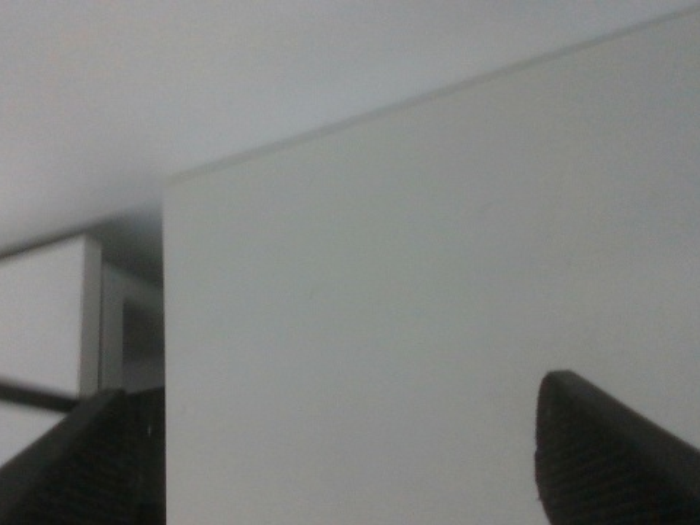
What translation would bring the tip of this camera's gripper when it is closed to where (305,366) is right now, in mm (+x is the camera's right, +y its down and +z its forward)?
(-33, 51, 397)

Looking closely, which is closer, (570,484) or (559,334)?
(570,484)

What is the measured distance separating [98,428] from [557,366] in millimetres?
395

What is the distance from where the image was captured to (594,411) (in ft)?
0.33

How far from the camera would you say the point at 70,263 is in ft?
2.10

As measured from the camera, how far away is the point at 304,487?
1.581ft

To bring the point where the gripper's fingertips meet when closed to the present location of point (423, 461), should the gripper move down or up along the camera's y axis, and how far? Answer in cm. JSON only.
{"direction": "down", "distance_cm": 10.6}

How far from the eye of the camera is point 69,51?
46.7cm

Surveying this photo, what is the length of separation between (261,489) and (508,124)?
33.9cm

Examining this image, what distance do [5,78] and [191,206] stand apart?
7.60 inches

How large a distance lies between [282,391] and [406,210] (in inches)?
6.87

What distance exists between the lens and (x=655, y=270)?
0.45 meters

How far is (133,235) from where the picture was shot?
0.72 metres

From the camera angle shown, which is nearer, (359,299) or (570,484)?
(570,484)

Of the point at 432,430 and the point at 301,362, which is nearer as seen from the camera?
the point at 432,430

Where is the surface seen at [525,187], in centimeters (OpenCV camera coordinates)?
(13.2, -5.6, 50.4)

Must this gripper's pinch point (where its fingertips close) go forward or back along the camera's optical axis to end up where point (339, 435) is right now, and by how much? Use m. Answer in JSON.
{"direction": "forward", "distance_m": 0.368}

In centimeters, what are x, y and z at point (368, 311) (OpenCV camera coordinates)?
(1.4, 3.8, 51.4)

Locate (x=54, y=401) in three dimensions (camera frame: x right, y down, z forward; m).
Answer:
(-0.250, 0.118, 0.552)

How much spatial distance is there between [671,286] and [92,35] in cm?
42.6

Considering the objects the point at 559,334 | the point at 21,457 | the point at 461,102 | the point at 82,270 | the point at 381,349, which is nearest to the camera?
the point at 21,457

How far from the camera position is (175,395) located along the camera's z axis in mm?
550

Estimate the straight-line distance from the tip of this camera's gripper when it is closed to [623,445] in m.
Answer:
0.05

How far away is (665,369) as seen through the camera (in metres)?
0.43

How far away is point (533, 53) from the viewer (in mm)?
540

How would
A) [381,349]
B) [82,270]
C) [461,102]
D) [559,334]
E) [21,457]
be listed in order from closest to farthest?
[21,457], [559,334], [381,349], [461,102], [82,270]

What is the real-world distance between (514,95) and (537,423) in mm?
456
